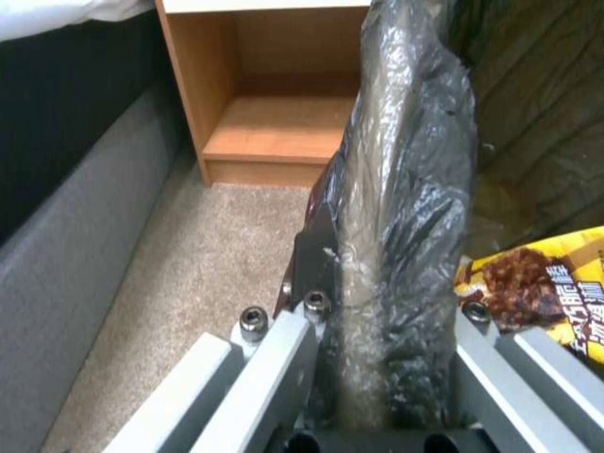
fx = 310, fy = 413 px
pixel (266,124) distance from lens: 64.3 centimetres
pixel (158,246) or pixel (60,34) nearer camera: pixel (60,34)
measured depth of pixel (48,266): 36.0 centimetres
true distance pixel (283,106) to pixel (126,243): 38.5 centimetres
distance from camera to pixel (283,106): 68.3 centimetres
